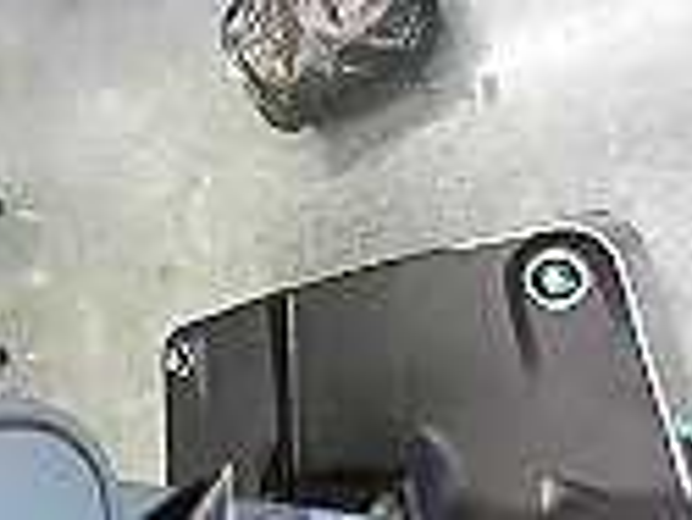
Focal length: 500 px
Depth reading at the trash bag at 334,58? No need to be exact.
It's 737 mm away.
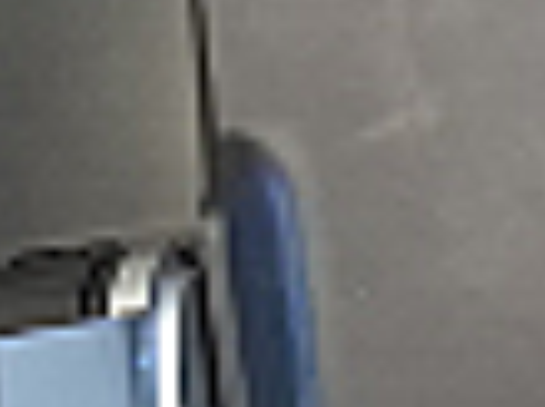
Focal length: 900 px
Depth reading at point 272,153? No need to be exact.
It's 419 mm away.
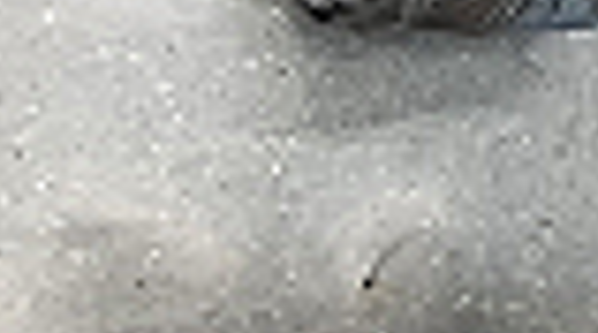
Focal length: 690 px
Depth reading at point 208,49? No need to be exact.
It's 601 mm away.
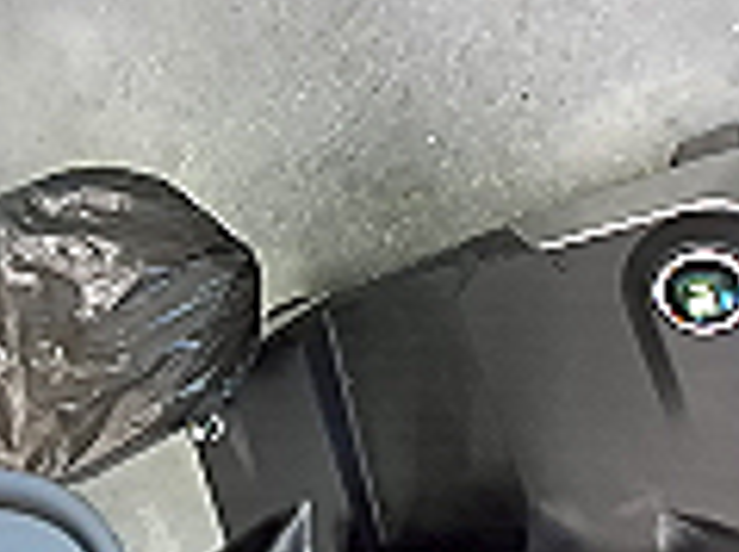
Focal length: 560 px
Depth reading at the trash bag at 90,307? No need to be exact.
It's 444 mm away.
